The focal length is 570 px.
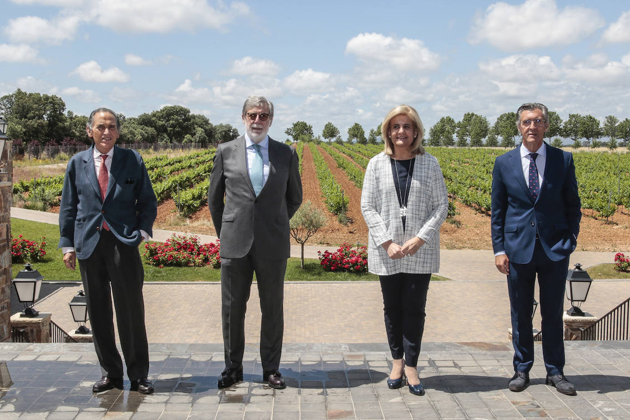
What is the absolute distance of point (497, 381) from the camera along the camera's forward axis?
371cm

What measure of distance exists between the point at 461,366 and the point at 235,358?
63.3 inches

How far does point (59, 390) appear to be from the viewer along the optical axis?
3571mm

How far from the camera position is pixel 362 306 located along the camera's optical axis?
1066cm

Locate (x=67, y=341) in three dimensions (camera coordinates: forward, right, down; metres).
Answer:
(8.45, -3.60, 1.92)

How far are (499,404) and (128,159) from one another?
2.69 meters

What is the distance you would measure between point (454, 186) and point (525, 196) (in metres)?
24.6

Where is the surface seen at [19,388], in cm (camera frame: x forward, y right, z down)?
(360, -183, 111)

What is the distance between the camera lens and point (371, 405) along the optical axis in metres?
3.33

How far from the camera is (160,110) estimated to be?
77.7 metres

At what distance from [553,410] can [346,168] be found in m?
35.8

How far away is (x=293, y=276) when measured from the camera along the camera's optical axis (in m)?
13.7

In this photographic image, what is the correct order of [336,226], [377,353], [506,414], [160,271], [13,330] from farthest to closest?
[336,226]
[160,271]
[13,330]
[377,353]
[506,414]

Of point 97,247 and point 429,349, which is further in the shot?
point 429,349

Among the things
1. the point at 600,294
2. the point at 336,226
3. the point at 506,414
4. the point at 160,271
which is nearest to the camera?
the point at 506,414

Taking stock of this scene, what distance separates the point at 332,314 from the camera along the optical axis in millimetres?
10092

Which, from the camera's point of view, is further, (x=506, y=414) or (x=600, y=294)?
(x=600, y=294)

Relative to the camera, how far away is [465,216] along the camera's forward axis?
22.7m

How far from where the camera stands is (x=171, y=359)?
418 cm

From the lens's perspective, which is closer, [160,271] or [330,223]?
[160,271]

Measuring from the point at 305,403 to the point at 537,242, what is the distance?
5.64 feet

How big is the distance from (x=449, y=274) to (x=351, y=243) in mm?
4443

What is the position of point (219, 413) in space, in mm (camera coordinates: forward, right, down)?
(3222, -537, 1148)
